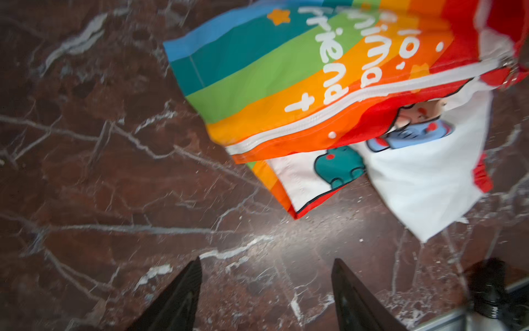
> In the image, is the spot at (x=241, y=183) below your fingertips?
No.
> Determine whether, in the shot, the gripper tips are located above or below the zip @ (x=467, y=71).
The gripper tips appear below the zip @ (x=467, y=71) in the shot.
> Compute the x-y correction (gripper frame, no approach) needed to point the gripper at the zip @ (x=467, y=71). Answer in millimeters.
Move 213mm to the right and 82mm up.
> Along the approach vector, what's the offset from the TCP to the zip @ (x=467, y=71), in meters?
Roughly 0.147m.
